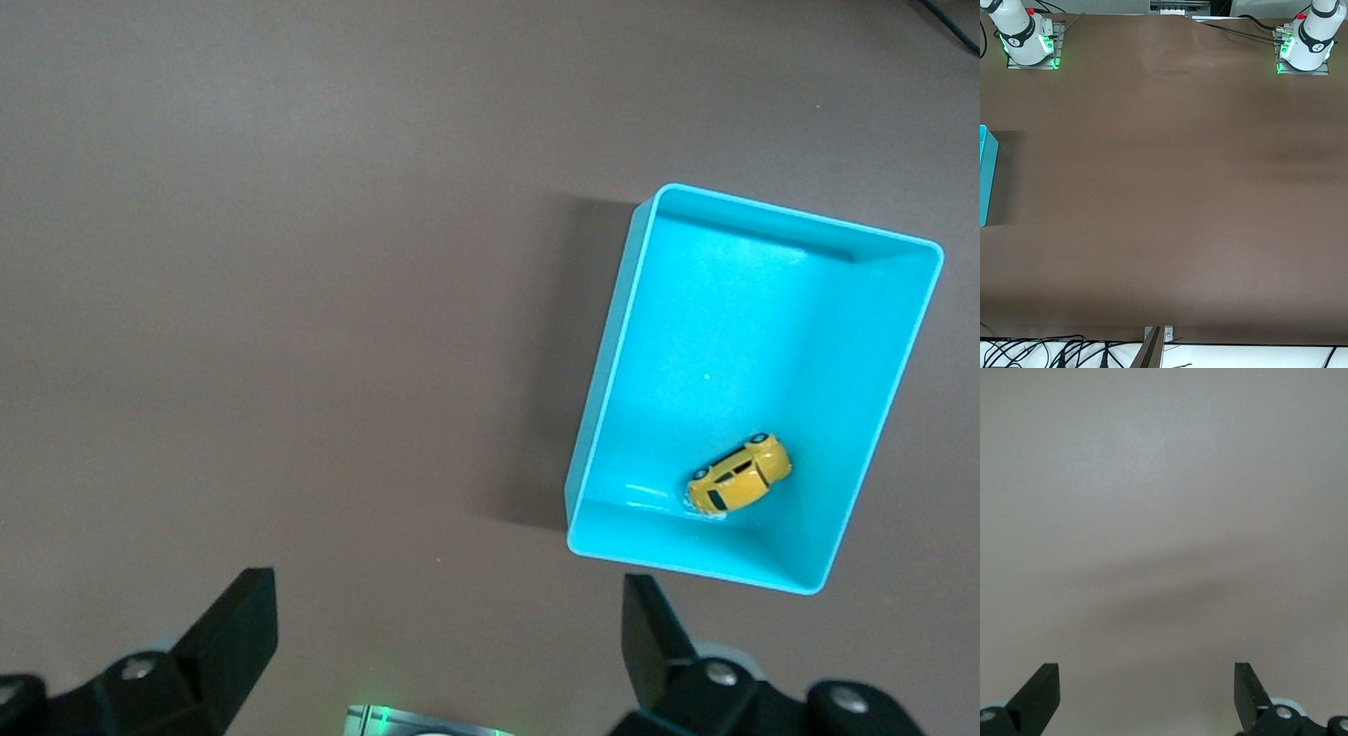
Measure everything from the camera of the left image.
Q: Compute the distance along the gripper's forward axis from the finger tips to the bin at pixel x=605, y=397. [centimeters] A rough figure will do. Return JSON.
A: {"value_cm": 31}
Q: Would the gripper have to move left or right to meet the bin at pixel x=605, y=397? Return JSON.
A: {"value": "right"}
